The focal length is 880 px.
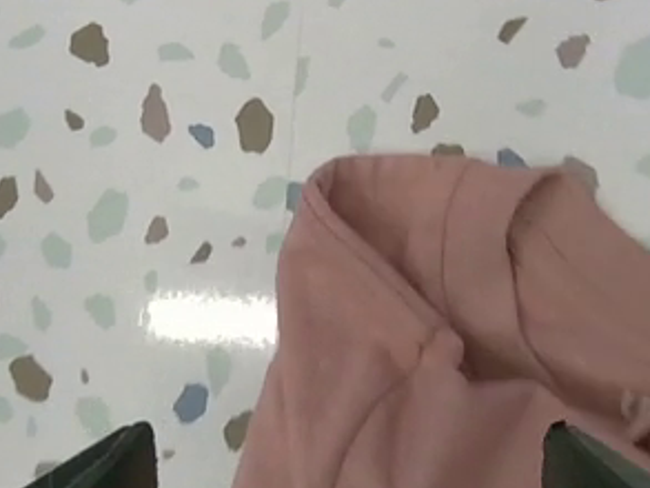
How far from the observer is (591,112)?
263mm

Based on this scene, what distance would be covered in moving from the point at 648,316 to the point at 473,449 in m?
0.06

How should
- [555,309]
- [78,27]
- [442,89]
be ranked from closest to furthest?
1. [555,309]
2. [442,89]
3. [78,27]

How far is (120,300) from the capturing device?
0.32m

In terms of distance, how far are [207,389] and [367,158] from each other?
97mm

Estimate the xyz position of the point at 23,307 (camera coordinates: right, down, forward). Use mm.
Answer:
(-115, 25, 335)

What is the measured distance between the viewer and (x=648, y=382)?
0.24 metres

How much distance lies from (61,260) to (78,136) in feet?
0.15

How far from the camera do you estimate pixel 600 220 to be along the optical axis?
10.11 inches

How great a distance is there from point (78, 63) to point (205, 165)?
6.8 cm

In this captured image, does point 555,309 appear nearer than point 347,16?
Yes

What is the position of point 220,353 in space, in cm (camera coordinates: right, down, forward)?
(-3.6, 3.8, 30.2)

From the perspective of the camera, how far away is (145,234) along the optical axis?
318 millimetres

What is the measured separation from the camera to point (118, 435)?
13.4cm

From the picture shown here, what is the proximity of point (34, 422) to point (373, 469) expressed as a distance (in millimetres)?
141

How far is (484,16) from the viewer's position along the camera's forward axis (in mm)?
279

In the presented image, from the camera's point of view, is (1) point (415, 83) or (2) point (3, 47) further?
(2) point (3, 47)

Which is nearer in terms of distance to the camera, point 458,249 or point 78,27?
point 458,249

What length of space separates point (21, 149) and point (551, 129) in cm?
19.9

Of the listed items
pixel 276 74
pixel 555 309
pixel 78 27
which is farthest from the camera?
pixel 78 27

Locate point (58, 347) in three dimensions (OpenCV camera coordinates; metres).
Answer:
(-0.099, 0.039, 0.327)

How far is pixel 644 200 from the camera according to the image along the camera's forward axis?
0.26m

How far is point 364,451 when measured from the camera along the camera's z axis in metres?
0.27
